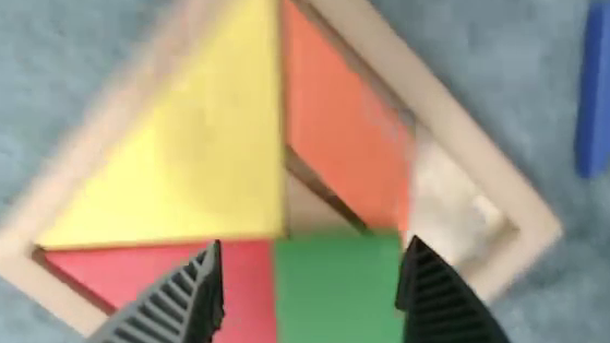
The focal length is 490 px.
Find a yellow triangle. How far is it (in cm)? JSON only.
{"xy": [196, 170], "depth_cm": 13.4}
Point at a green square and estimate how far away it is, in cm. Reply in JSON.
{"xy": [335, 278], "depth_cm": 14.2}
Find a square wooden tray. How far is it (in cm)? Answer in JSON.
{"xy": [464, 176], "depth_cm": 14.7}
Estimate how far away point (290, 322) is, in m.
0.145
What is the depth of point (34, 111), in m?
0.137
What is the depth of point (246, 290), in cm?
14.7
